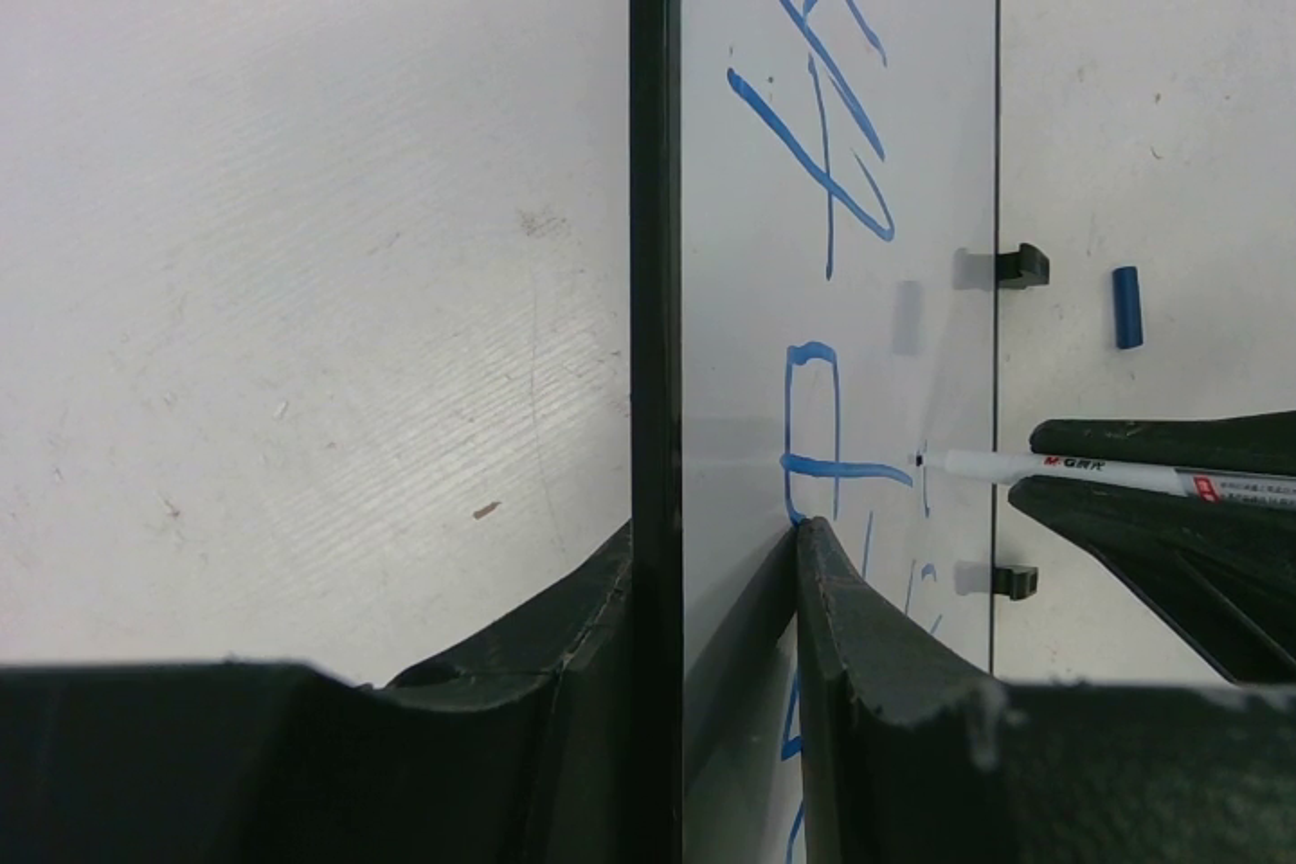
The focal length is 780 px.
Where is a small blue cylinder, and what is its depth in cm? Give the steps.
Location: (1124, 278)
Edges: (1125, 267), (1130, 347)
Span in pixels = sqrt((1130 - 1125)^2 + (347 - 267)^2) = 80 px
Physical span: about 4.1 cm
Depth = focal length * physical span / span in pixels = 780 * 4.1 / 80 = 40.0 cm
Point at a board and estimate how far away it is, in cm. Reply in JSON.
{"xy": [837, 89], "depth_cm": 16.4}
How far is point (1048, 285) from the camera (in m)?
0.395
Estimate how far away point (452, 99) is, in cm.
33.6
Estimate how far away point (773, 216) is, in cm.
13.3
